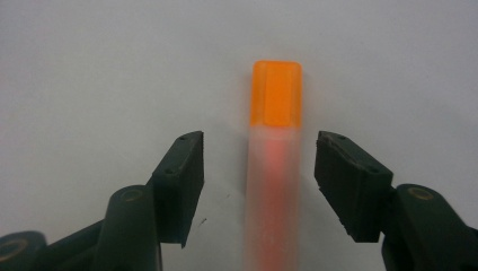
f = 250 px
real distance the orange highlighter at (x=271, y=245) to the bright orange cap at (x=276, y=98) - 0.07 metres
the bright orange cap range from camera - 0.12 metres
